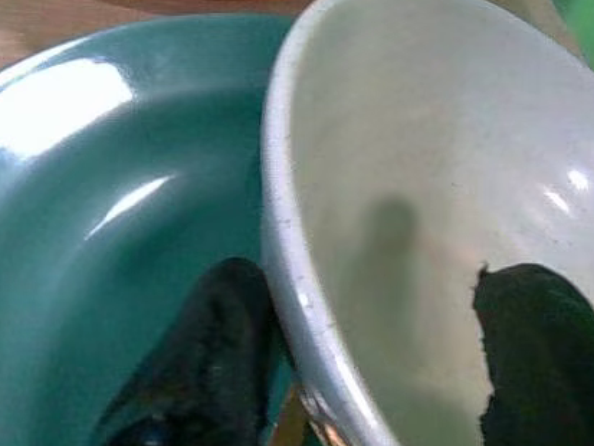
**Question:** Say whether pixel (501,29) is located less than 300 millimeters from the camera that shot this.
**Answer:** Yes.

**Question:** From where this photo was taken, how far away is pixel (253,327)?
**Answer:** ~76 millimeters.

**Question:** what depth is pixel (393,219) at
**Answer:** ~155 millimeters.

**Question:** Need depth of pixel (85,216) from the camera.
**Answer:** ~152 millimeters.

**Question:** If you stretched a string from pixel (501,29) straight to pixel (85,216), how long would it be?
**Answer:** ~115 millimeters.

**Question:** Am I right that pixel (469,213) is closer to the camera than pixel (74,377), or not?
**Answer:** No.

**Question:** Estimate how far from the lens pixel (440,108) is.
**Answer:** ~153 millimeters.

